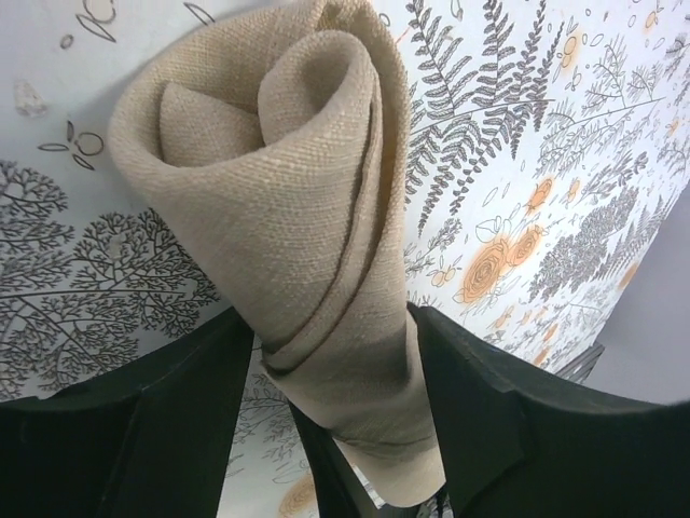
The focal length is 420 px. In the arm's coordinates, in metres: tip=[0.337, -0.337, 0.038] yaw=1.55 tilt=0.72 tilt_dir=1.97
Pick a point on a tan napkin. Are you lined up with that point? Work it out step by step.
Tan napkin: at (260, 134)
Going straight down, the gripper lands at: (332, 314)
Error right in the image ≈ -0.018 m
Error up in the image ≈ 0.066 m
Image right, in the arm's axes = (cos(yaw), sin(yaw)) = (cos(1.55), sin(1.55)) = (0.021, 1.000)
Image up, in the arm's axes = (-sin(yaw), cos(yaw)) = (-1.000, 0.021)
Move = error right · image right + error up · image up = -0.018 · (0.021, 1.000) + 0.066 · (-1.000, 0.021) = (-0.066, -0.017) m
New position = tip + move = (0.337, -0.337) + (-0.066, -0.017) = (0.271, -0.354) m
Length of the move = √((-0.066)² + (-0.017)²) = 0.068 m
Lined up (within 0.02 m)? 0.068 ≥ 0.02, so no
